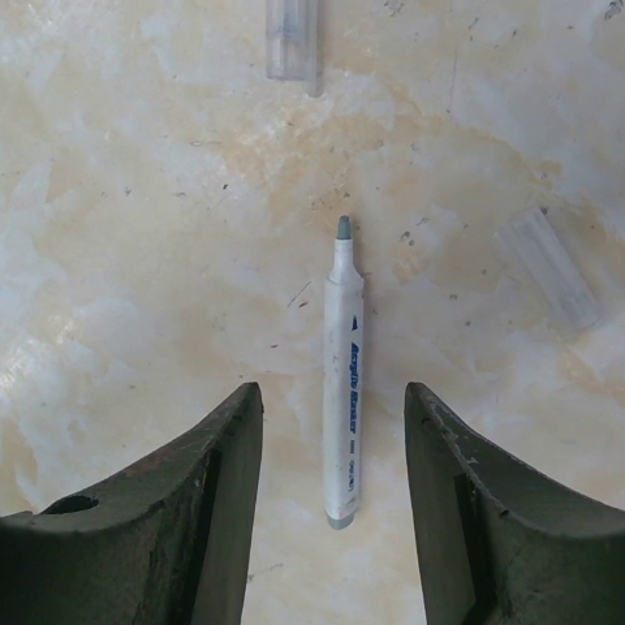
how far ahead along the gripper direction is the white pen 0.029 m.
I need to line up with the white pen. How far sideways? Right by 0.002 m.
